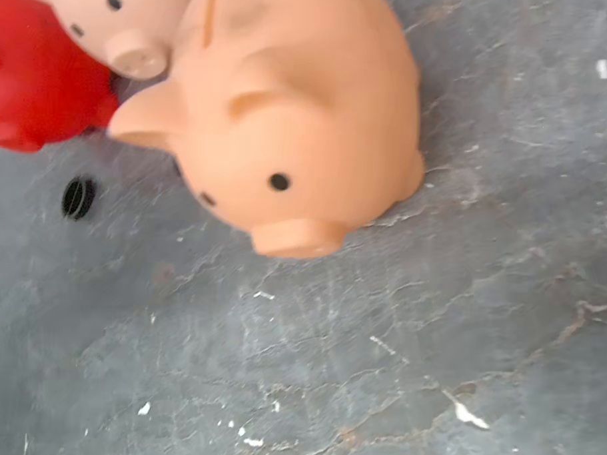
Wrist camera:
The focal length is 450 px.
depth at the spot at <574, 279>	161 mm
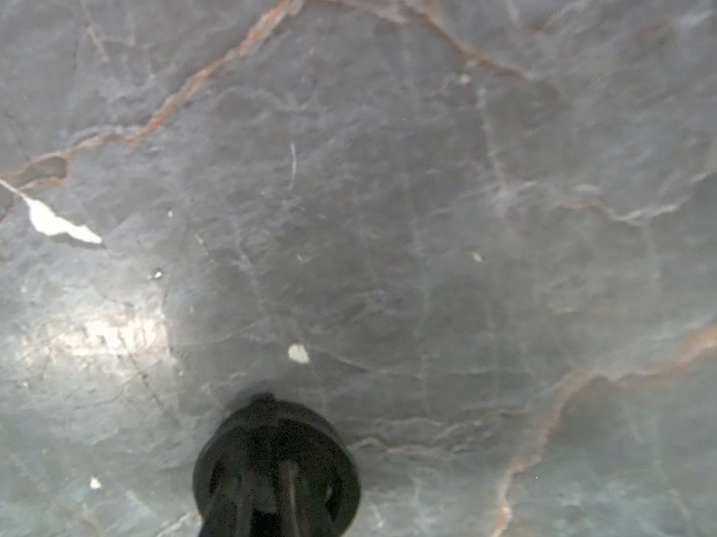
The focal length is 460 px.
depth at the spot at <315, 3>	77 mm
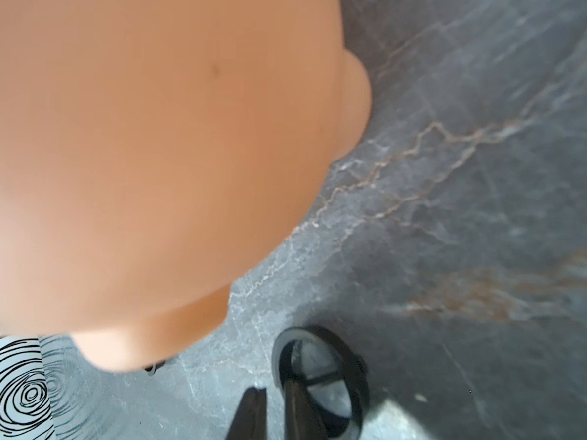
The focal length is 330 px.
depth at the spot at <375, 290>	93 mm
